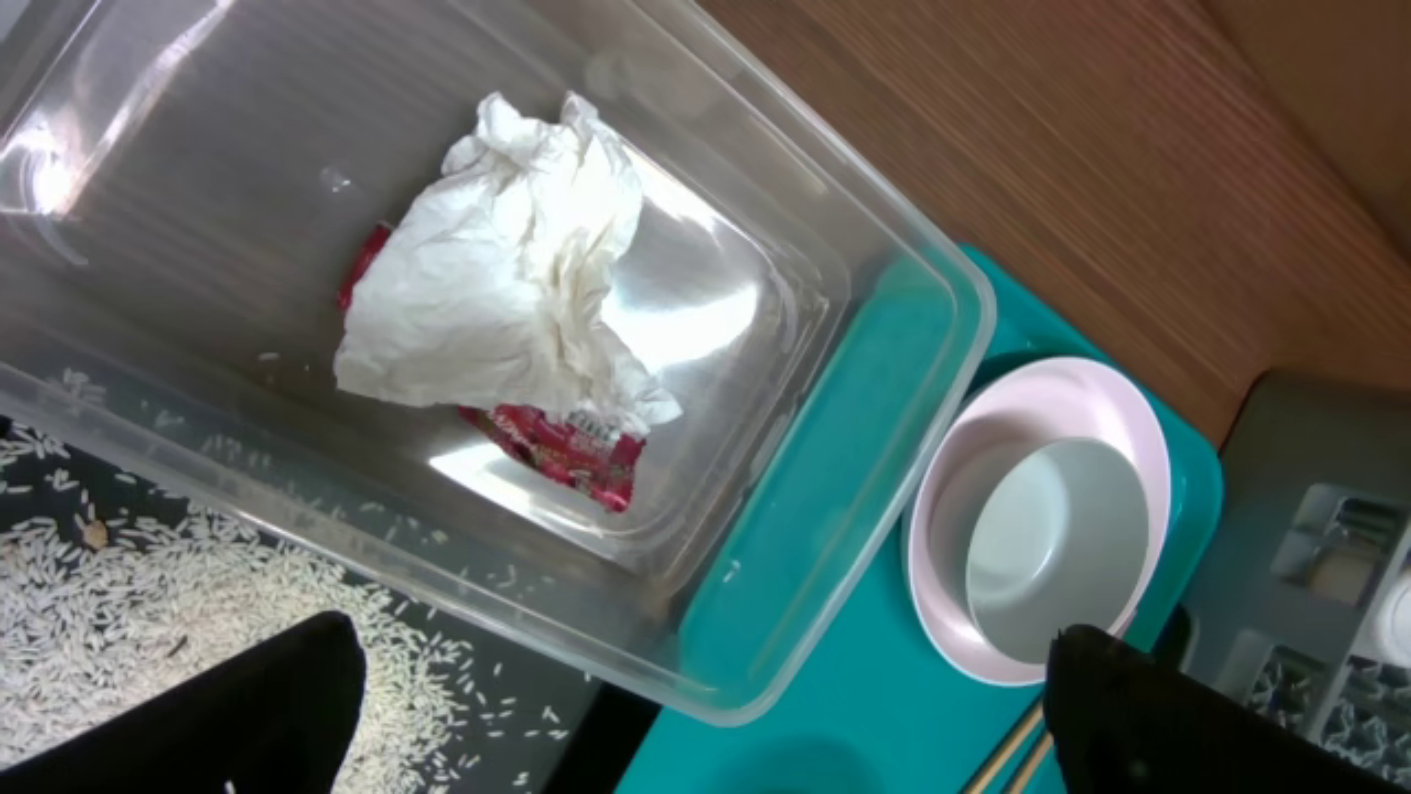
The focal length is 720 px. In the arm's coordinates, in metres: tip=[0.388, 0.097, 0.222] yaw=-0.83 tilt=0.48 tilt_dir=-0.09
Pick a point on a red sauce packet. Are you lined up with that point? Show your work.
Red sauce packet: at (576, 451)
Going straight down, the gripper lands at: (525, 422)
Gap right in the image ≈ 0.019 m
Gap up in the image ≈ -0.013 m
Image right, in the arm's axes = (cos(yaw), sin(yaw)) = (cos(-0.83), sin(-0.83)) = (0.675, -0.738)
Image up, in the arm's axes = (-sin(yaw), cos(yaw)) = (0.738, 0.675)
Move = gap right × image right + gap up × image up = 0.019 × (0.675, -0.738) + (-0.013) × (0.738, 0.675) = (0.003, -0.023) m
New position = tip + move = (0.388, 0.097) + (0.003, -0.023) = (0.391, 0.074) m
Distance to move = √(0.003² + (-0.023)²) = 0.023 m
Lined up (within 0.02 m)? 0.023 ≥ 0.02, so no
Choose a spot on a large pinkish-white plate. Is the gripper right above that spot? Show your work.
Large pinkish-white plate: at (1065, 398)
Going straight down, the gripper lands at: (525, 422)
Gap right in the image ≈ 0.296 m
Gap up in the image ≈ -0.007 m, after correcting for the viewing angle (in raw pixels, the point is above the landing spot)
Image right, in the arm's axes = (cos(yaw), sin(yaw)) = (cos(-0.83), sin(-0.83)) = (0.675, -0.738)
Image up, in the arm's axes = (-sin(yaw), cos(yaw)) = (0.738, 0.675)
Move = gap right × image right + gap up × image up = 0.296 × (0.675, -0.738) + (-0.007) × (0.738, 0.675) = (0.195, -0.223) m
New position = tip + move = (0.388, 0.097) + (0.195, -0.223) = (0.583, -0.126) m
Distance to move = √(0.195² + (-0.223)²) = 0.296 m
Lined up (within 0.02 m)? 0.296 ≥ 0.02, so no
